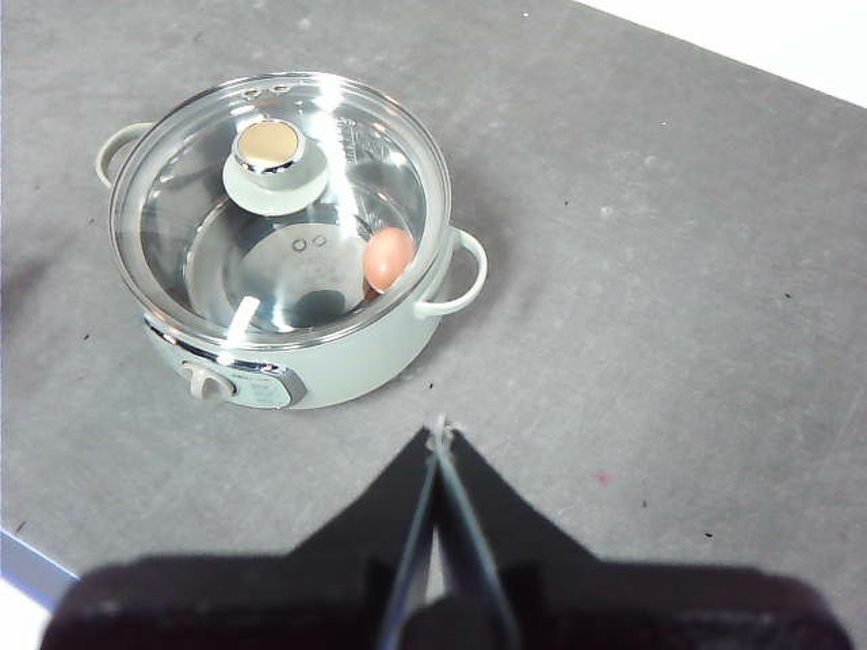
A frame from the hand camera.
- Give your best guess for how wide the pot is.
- approximately 0.224 m
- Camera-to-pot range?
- approximately 0.422 m
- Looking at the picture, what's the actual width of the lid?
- approximately 0.233 m
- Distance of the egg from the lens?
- approximately 0.476 m
